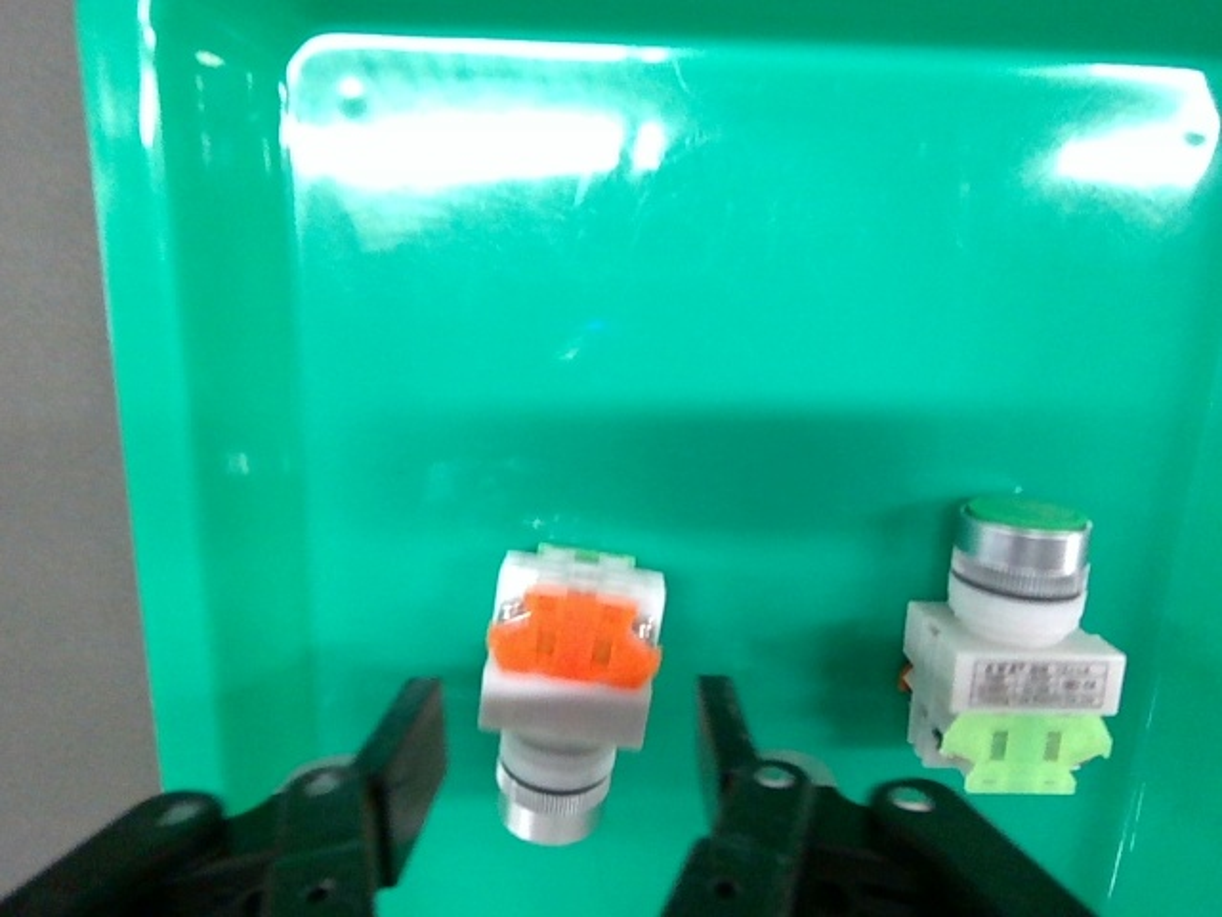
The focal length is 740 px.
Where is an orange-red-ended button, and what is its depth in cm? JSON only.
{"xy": [569, 635], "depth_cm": 15.6}
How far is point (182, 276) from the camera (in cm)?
14.2
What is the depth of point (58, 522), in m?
0.180
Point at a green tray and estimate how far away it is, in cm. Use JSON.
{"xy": [711, 291], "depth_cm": 16.8}
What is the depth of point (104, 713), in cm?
19.2
